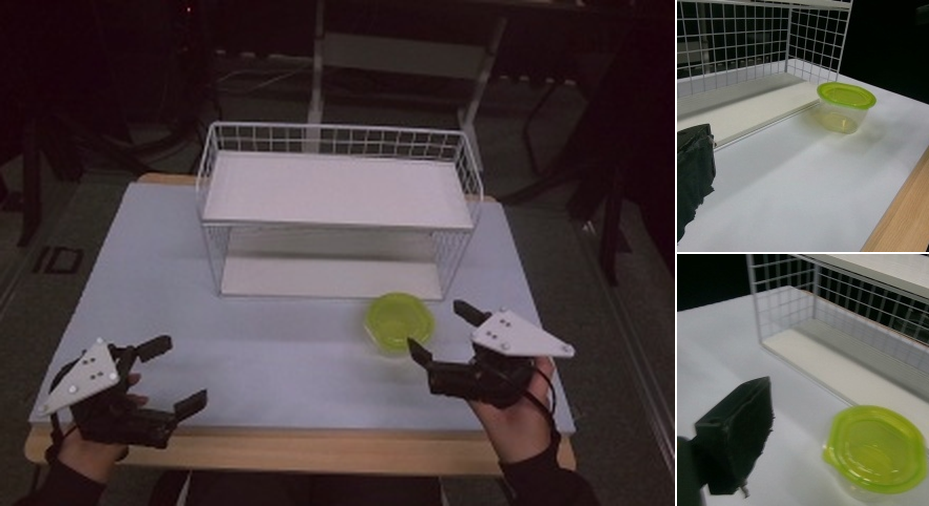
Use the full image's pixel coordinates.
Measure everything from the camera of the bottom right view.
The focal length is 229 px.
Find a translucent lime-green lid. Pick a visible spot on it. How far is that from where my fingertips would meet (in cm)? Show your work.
Where the fingertips would meet: at (856, 392), depth ≈ 11.2 cm
Translucent lime-green lid: at (873, 451), depth ≈ 24.5 cm
Ahead = object depth - fingertip depth = 24.5 - 11.2 = 13.3 cm
Right of the fingertips ≈ 2.9 cm
Down from the fingertips ≈ 7.1 cm
Total distance = √(ahead² + right² + down²) = √(13.3² + 2.9² + 7.1²) = 15.4 cm
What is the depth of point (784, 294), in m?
0.663
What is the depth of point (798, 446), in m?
0.294
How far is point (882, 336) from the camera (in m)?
0.537
